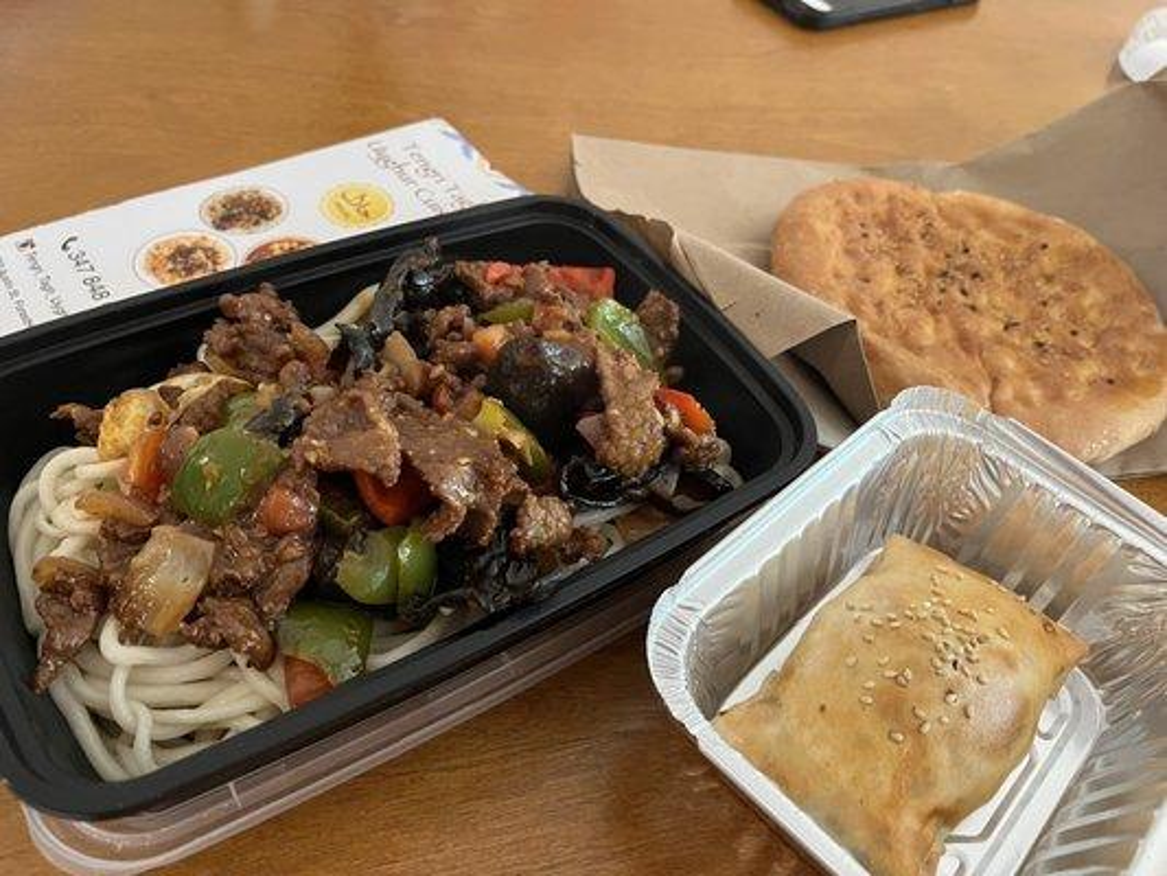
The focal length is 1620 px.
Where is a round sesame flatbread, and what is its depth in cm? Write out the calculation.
Position in the image: (986, 305)
Opposite edges: (784, 213), (1165, 393)
Apparent size = √((1165 - 784)² + (393 - 213)²) = 421 px
Actual size ≈ 15.7 cm
Distance from the camera = focal length · actual size / apparent size = 1620 · 15.7 / 421 = 60.4 cm
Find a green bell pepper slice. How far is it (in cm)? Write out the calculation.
Position in the image: (224, 474)
Opposite edges: (176, 506), (274, 443)
Apparent size = √((274 - 176)² + (506 - 443)²) = 117 px
Actual size ≈ 3.2 cm
Distance from the camera = focal length · actual size / apparent size = 1620 · 3.2 / 117 = 44.3 cm
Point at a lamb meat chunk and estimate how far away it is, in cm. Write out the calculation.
Position in the image: (456, 471)
Opposite edges: (406, 399), (493, 531)
Apparent size = √((493 - 406)² + (531 - 399)²) = 158 px
Actual size ≈ 4.3 cm
Distance from the camera = focal length · actual size / apparent size = 1620 · 4.3 / 158 = 44.1 cm
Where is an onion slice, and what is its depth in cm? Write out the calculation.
Position in the image: (165, 581)
Opposite edges: (136, 627), (193, 535)
Apparent size = √((193 - 136)² + (627 - 535)²) = 108 px
Actual size ≈ 2.9 cm
Distance from the camera = focal length · actual size / apparent size = 1620 · 2.9 / 108 = 43.5 cm
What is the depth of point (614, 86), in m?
0.761
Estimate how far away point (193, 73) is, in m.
0.713
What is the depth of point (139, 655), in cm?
44.0
